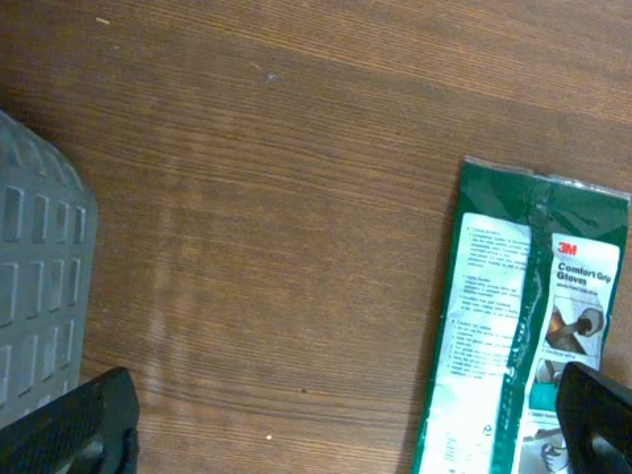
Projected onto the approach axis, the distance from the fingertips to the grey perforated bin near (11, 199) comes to 11.5cm.
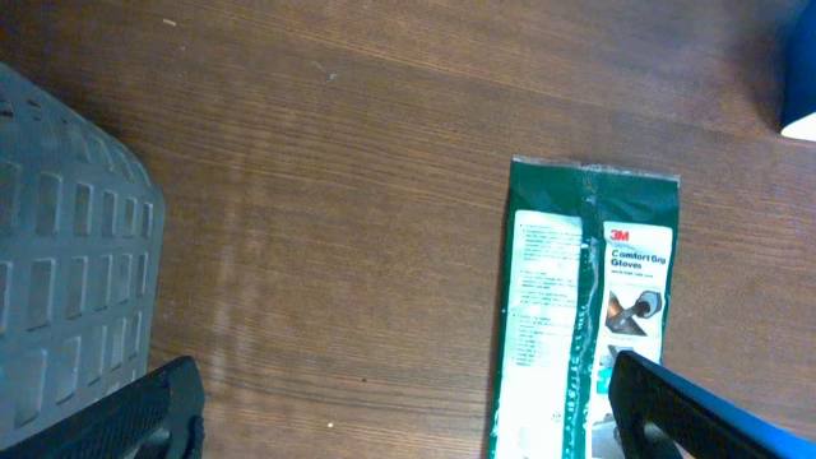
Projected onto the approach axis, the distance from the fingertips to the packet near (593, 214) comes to 22.9cm.
